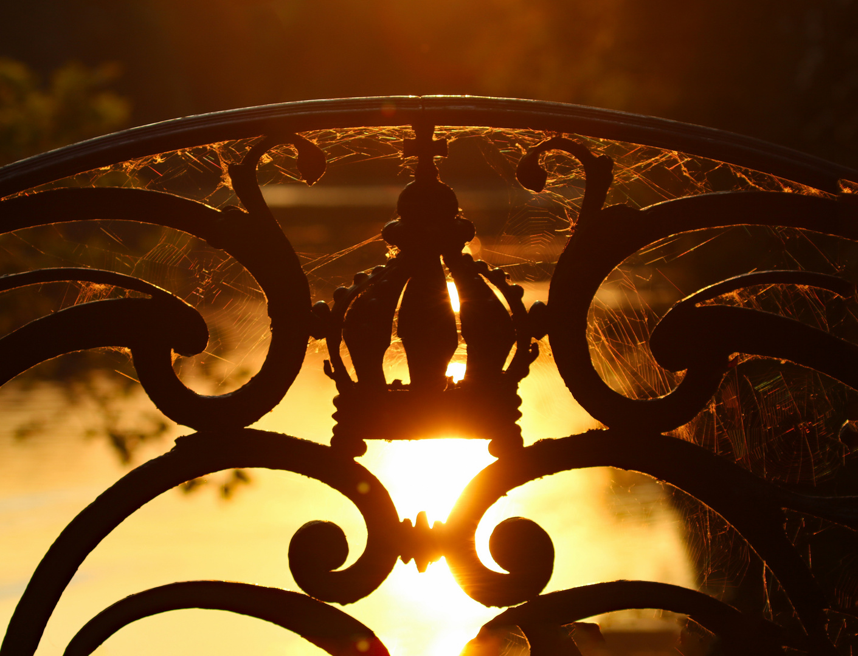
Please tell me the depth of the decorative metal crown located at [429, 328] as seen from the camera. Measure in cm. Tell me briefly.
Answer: I'd estimate 66.4 centimetres.
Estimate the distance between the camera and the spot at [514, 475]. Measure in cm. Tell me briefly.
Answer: About 68.1 centimetres.
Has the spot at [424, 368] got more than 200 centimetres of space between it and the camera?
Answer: no
